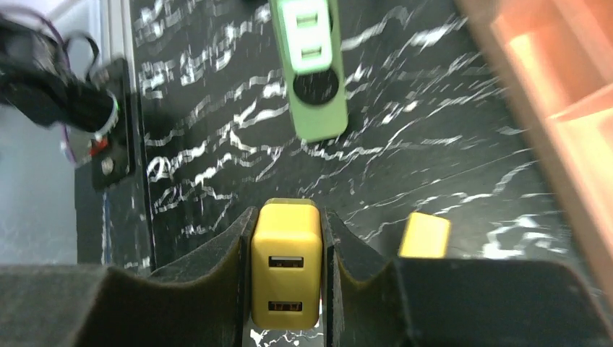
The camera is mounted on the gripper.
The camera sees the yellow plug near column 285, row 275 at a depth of 109 millimetres.
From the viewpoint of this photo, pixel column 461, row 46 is 268 millimetres away.
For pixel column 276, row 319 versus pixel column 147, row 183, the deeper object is pixel column 147, row 183.
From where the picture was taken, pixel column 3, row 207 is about 498 millimetres away.
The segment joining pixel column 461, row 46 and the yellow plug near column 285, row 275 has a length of 258 millimetres.
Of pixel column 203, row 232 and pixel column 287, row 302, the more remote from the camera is pixel column 203, row 232.
